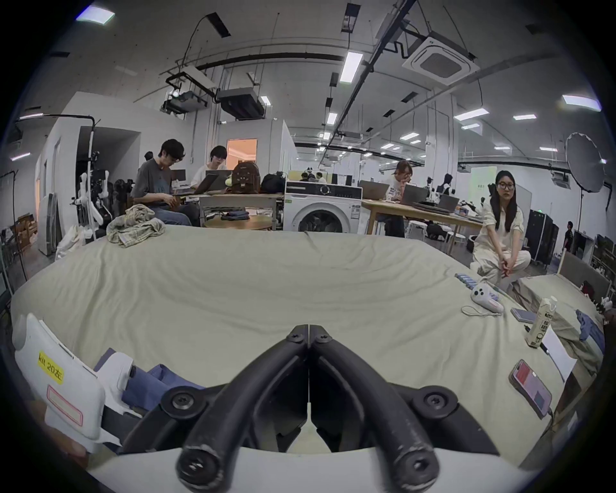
Is the spot at pixel x=204, y=160 nearer the camera than the spot at pixel x=302, y=284 is? (Y/N)
Answer:
N.
Is the spot at pixel x=329, y=279 nearer the camera than the spot at pixel x=303, y=161 is? (Y/N)
Answer:
Y.
Is the spot at pixel x=435, y=315 nearer the camera than the spot at pixel x=219, y=356 is? (Y/N)
Answer:
N.
I'd like to know the distance between the spot at pixel x=238, y=122 and the spot at pixel x=303, y=161. I need it in centimetres. Reply in plain English.
Answer:
Going straight from the spot at pixel x=238, y=122 to the spot at pixel x=303, y=161 covers 323.8 centimetres.
Give me the direct distance from the spot at pixel x=302, y=284 to the spot at pixel x=204, y=160. I need it in centimetres. Reply in plain English.
Answer:
The vector from the spot at pixel x=302, y=284 to the spot at pixel x=204, y=160 has a length of 611.9 centimetres.
How far away does the spot at pixel x=238, y=122 sit from the point where this was shot? I need it in centimetres. Reply in plain English.
Answer:
Looking through the camera, the spot at pixel x=238, y=122 is about 496.9 centimetres away.
Could you work out the distance between the spot at pixel x=329, y=279 and the spot at pixel x=219, y=356? I need it in centimetres. Reply in plain English.
Answer:
Straight-line distance, the spot at pixel x=329, y=279 to the spot at pixel x=219, y=356: 33.5 centimetres.
